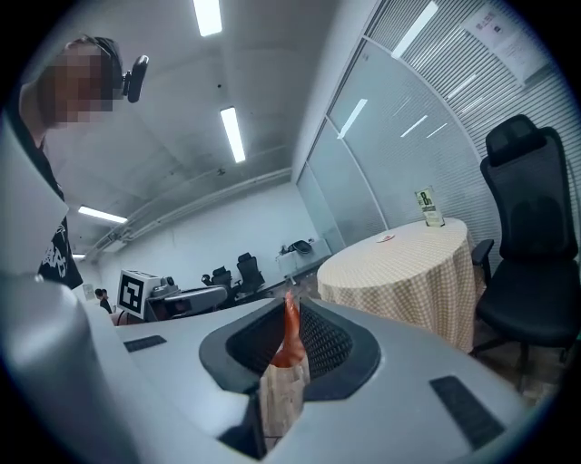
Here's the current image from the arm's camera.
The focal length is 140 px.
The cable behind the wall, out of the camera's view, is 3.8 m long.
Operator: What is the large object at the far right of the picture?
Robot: It is a black office chair with a headrest.
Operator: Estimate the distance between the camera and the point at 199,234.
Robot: 10.8 feet
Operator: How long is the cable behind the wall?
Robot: 3.8 m
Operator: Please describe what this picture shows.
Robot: A wide-angle view of a bright office with a round cloth-covered table, black office chairs, glass partitions, and a person at the left whose face is blurred out.
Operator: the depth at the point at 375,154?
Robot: 3.9 feet
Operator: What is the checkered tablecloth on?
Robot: The round table
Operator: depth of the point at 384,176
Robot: 4.0 feet
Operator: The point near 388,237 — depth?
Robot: 3.1 feet
